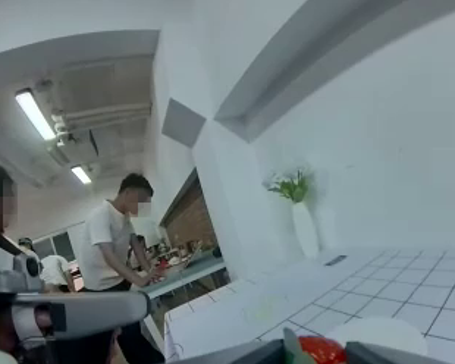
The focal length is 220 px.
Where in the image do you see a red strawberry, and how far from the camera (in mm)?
(319, 355), 78 mm

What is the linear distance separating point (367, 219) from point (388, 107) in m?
0.333

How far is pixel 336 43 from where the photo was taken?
0.598 meters

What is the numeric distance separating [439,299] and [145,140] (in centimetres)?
450.6

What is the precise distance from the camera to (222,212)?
117.4 cm

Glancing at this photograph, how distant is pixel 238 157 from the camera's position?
1.128m

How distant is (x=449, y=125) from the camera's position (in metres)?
0.331

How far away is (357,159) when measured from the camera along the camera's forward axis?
1.919 feet

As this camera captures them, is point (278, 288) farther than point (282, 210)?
No

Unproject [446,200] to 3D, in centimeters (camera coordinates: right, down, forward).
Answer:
(49.2, 1.6, 34.5)

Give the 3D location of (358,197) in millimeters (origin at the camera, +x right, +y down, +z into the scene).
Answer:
(391, 35, 594)

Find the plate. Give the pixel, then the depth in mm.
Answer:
(383, 334), 199 mm

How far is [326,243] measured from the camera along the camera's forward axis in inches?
29.54

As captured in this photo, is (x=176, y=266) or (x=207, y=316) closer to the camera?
(x=207, y=316)

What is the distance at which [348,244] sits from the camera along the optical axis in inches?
25.68

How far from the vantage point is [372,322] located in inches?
9.22

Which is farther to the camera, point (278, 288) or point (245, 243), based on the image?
point (245, 243)

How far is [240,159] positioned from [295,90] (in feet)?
1.452

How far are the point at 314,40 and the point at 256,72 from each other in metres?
0.236
